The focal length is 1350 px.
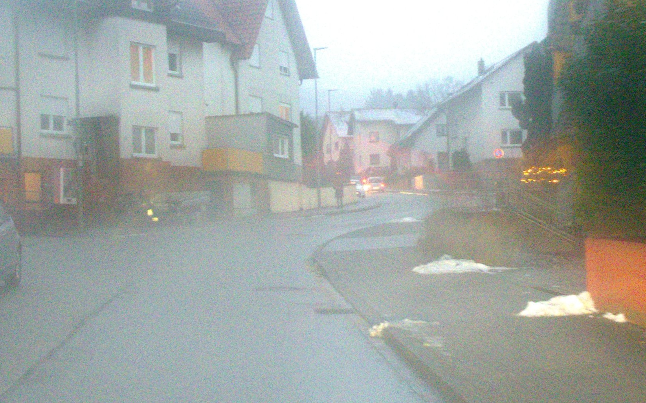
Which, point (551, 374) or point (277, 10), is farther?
point (277, 10)

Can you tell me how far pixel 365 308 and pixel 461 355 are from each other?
5380 millimetres

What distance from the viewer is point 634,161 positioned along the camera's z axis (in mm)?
12725

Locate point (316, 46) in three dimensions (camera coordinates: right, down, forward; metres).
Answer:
(-0.35, -8.43, 73.70)

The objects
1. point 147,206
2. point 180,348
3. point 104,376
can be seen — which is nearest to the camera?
point 104,376

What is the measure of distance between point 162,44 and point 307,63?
23935 mm

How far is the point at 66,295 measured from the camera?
61.7ft

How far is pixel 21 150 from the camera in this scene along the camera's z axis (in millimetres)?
46031

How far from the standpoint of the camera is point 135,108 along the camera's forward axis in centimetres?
4917

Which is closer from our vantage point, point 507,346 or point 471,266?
point 507,346

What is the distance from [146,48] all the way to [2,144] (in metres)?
7.23

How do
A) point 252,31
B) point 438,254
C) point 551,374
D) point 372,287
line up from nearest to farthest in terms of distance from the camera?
point 551,374, point 372,287, point 438,254, point 252,31

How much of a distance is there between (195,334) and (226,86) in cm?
5243

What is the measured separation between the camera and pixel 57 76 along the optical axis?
47.7 meters

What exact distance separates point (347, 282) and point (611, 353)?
1052cm

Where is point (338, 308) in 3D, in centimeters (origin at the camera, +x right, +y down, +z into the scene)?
(20, 134, 1693)

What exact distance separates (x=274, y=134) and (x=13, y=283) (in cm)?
4197

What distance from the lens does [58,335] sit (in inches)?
557

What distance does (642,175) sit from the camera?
1266 cm

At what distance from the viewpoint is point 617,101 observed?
41.5ft

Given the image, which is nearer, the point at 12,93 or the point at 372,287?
the point at 372,287

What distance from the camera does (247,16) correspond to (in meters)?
68.9

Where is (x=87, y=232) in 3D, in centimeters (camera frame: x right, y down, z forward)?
(-687, 89, 3928)
